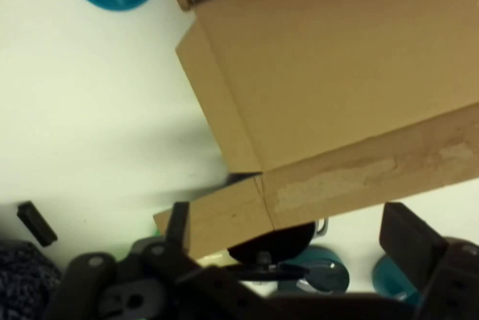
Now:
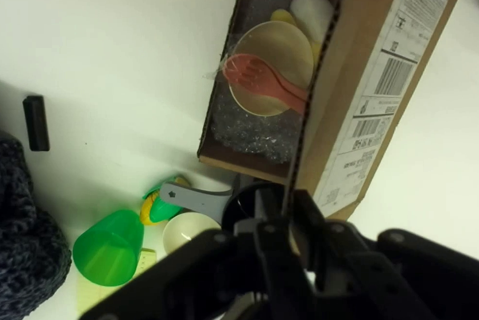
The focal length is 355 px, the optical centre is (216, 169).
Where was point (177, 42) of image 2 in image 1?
[120, 113]
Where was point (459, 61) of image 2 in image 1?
hidden
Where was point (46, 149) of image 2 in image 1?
[54, 239]
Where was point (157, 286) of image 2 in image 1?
on the gripper
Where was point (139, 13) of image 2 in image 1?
[76, 104]
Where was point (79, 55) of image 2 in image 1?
[43, 157]
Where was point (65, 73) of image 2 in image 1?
[39, 175]
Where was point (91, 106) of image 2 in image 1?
[74, 191]
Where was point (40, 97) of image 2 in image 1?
[29, 203]
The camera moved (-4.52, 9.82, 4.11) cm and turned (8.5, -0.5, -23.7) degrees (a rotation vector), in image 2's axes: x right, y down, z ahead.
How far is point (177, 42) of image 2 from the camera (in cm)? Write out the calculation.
In image 1: (120, 113)
Lens distortion: small
Corrected for the turn = (120, 113) rotated by (-8.5, 0.5, 23.7) degrees = (144, 132)
Shift in y = 132 − 42 = 90 px
Pixels from centre = 132 − 169 = -37 px
Depth = (focal length × move down − pixels from centre × move ahead) / shift = (355 × 9.82 − (-37) × 4.11) / 90 = (3486.1 − (-152.07)) / 90 = 3638.17 / 90 = 40.4 cm
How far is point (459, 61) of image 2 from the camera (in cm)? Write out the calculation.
In image 1: hidden, so can't triangulate
Depth by eye ≈ 37.7 cm
